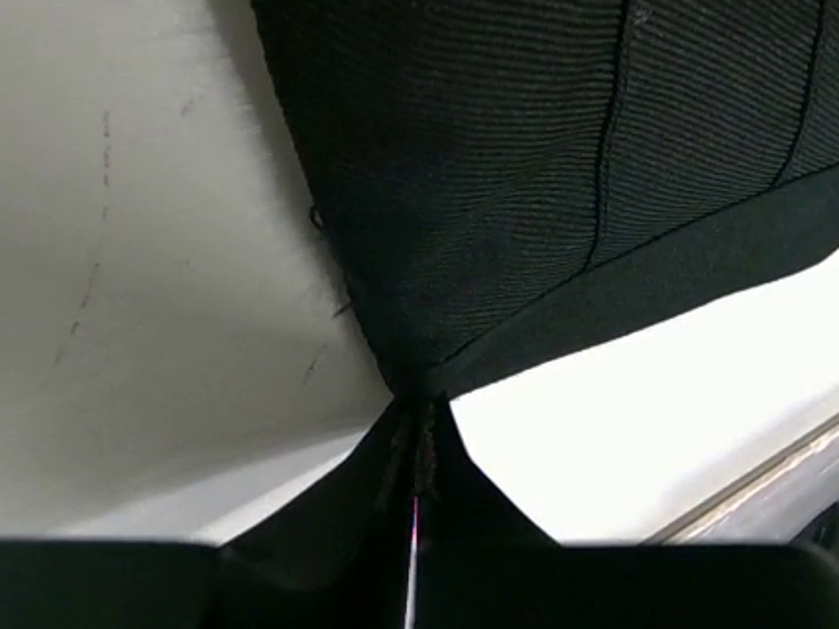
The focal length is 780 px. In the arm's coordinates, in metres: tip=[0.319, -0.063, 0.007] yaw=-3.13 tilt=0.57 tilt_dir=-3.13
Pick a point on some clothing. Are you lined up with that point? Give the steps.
Clothing: pixel (645, 91)
Going straight down, the gripper lands at: (415, 395)
Error right in the picture ≈ 0.027 m
Error up in the picture ≈ 0.068 m
Picture right, in the arm's axes = (cos(yaw), sin(yaw)) = (cos(-3.13), sin(-3.13)) = (-1.000, -0.012)
Picture up, in the arm's axes = (-sin(yaw), cos(yaw)) = (0.012, -1.000)
Move = error right · picture right + error up · picture up = 0.027 · (-1.000, -0.012) + 0.068 · (0.012, -1.000) = (-0.026, -0.068) m
New position = tip + move = (0.319, -0.063) + (-0.026, -0.068) = (0.293, -0.131) m
Distance to move = √((-0.026)² + (-0.068)²) = 0.073 m
Lined up (within 0.02 m)? 0.073 ≥ 0.02, so no
